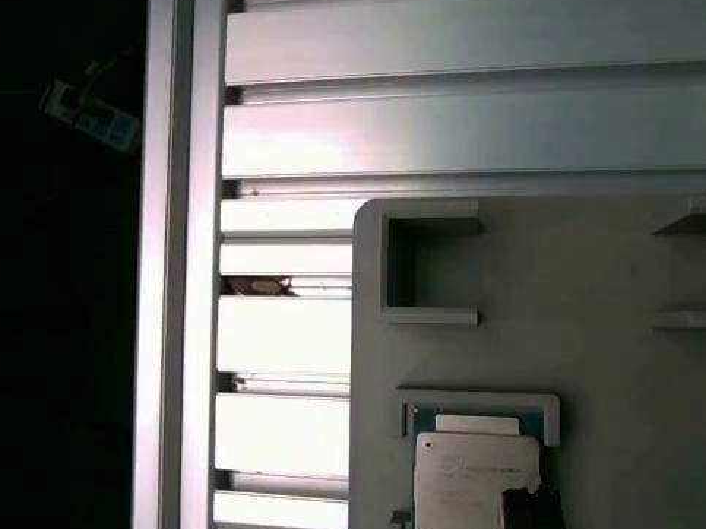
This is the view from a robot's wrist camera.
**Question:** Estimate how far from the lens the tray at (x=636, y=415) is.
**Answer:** 18.9 centimeters

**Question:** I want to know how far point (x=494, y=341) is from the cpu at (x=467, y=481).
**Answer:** 4.9 centimeters

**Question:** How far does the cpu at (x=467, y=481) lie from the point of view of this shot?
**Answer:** 18.6 centimeters

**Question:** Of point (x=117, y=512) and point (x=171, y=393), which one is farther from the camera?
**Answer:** Point (x=117, y=512)

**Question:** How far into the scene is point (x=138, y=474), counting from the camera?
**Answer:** 22.7 centimeters

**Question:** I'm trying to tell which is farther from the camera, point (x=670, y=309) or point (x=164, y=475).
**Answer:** Point (x=164, y=475)

